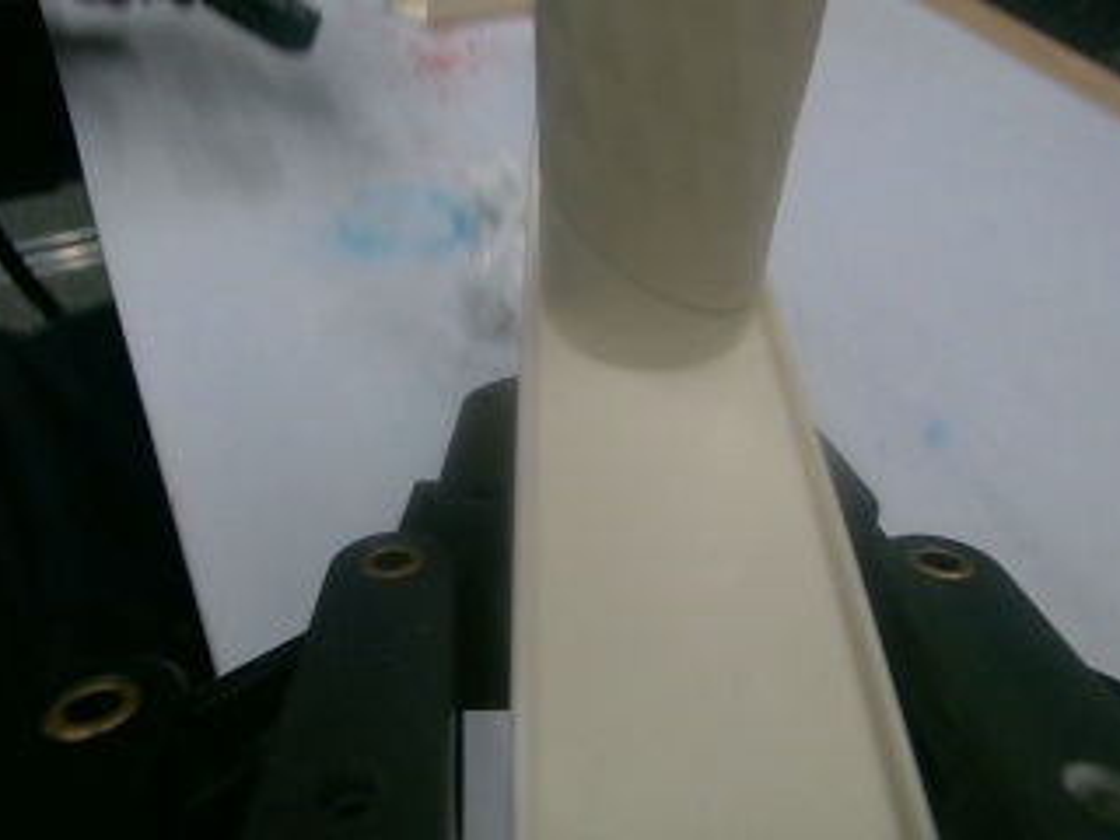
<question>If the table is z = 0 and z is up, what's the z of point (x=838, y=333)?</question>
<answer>It's 0 millimetres up.</answer>
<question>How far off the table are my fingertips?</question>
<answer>The drop is 99 millimetres.</answer>
